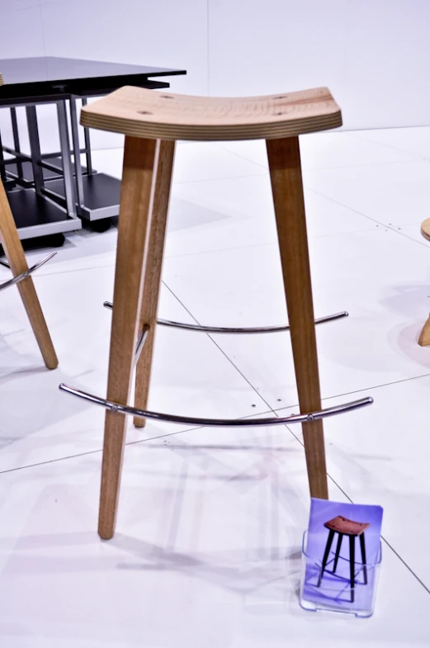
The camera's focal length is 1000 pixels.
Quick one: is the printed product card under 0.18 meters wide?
yes
